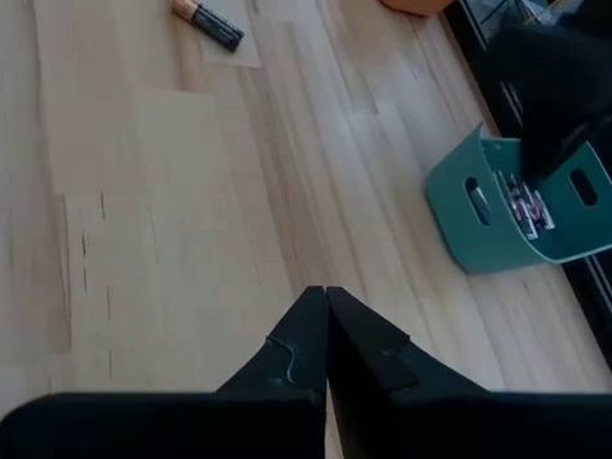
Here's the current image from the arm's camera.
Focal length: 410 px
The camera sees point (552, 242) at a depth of 35.6 cm.
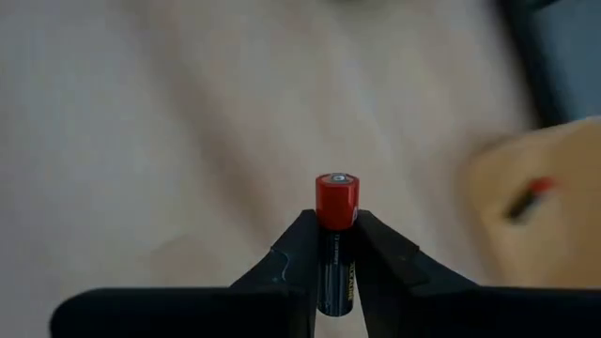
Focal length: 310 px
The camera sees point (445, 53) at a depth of 25.1 cm.
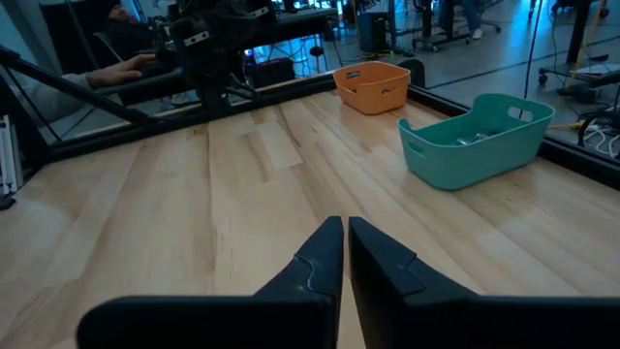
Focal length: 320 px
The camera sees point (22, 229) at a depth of 42.5 cm.
